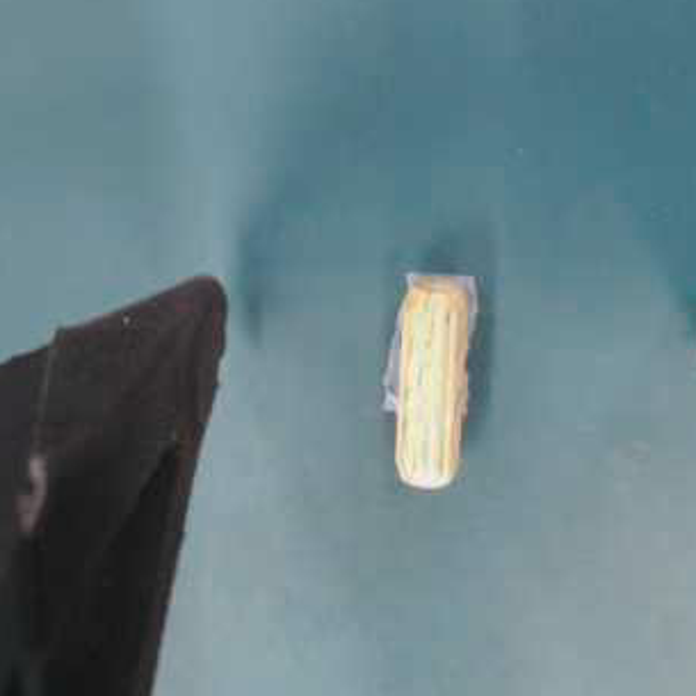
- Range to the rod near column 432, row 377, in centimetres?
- 15.1 cm
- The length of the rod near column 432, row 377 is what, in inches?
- 0.9 in
